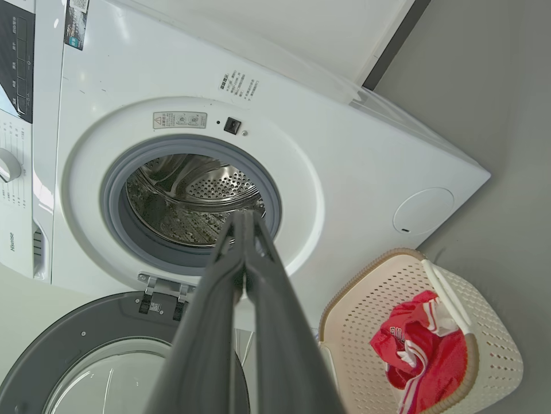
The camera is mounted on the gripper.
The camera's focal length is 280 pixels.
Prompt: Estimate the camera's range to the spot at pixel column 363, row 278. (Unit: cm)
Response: 57.5

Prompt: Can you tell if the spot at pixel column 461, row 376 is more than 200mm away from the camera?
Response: Yes.

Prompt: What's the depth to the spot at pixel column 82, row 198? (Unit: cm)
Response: 47.1

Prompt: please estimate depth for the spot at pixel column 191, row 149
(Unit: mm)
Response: 440

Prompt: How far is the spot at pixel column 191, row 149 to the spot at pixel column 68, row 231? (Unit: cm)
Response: 30.0

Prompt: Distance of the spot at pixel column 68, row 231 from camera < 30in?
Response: Yes.

